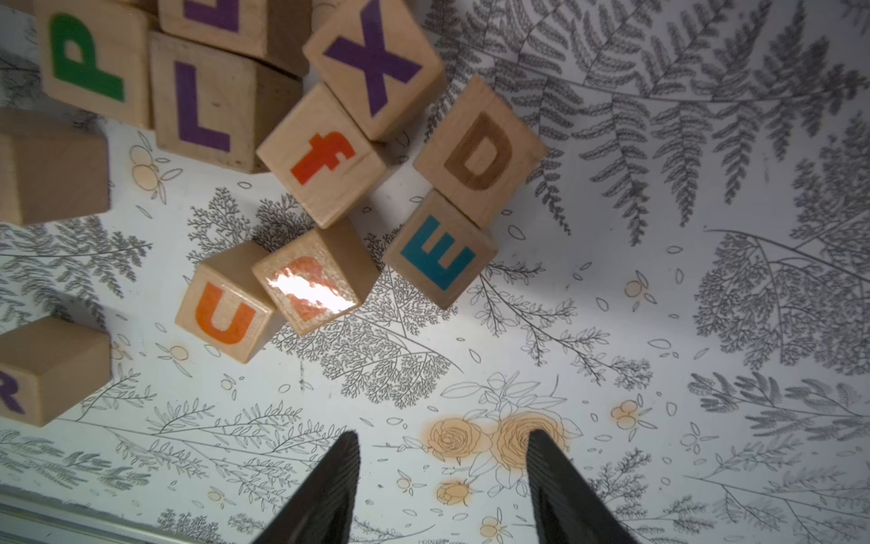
the cube at 331,167 camera depth	0.093 metres
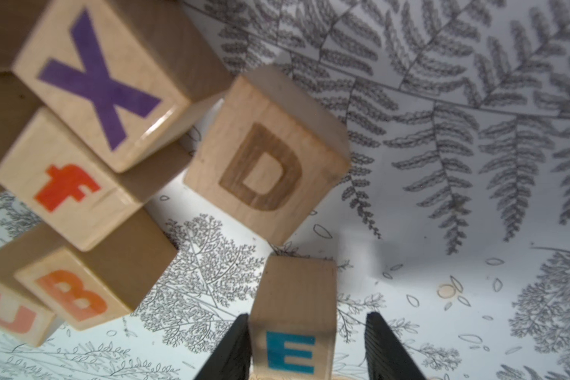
the plain-wood letter block at 117,60 camera depth	0.052 metres
